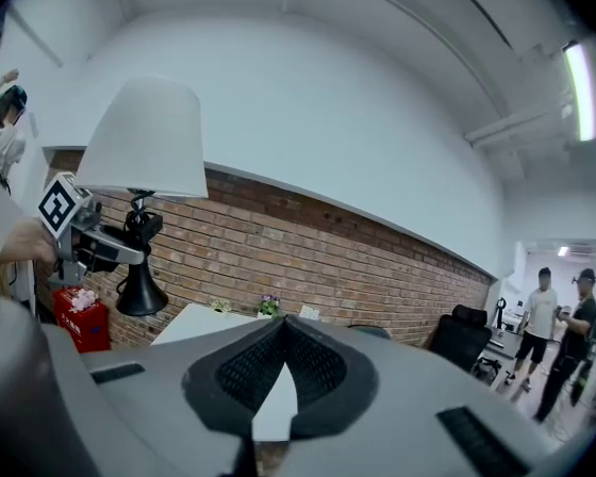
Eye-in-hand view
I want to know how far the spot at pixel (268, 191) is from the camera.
It's 0.790 meters away.
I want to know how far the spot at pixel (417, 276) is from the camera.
It's 1.067 meters away.
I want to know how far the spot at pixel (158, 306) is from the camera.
It's 0.206 meters away.
